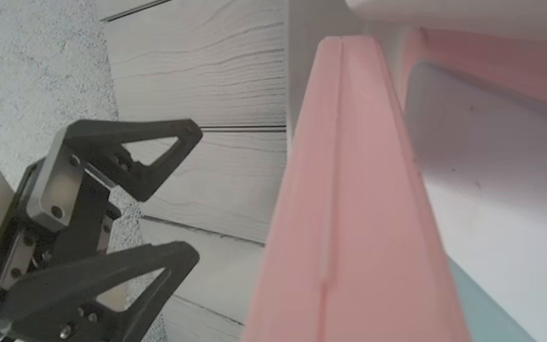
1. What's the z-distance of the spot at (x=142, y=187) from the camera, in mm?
The camera is 308 mm from the spot at (x=142, y=187).
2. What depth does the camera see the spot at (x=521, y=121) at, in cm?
Looks like 14.9 cm.
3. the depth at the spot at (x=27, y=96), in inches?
Depth: 22.4 in.
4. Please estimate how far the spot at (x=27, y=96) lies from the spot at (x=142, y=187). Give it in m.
Best guess: 0.343 m.
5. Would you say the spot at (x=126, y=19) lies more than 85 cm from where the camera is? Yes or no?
No.
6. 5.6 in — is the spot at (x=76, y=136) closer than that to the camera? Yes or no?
No.
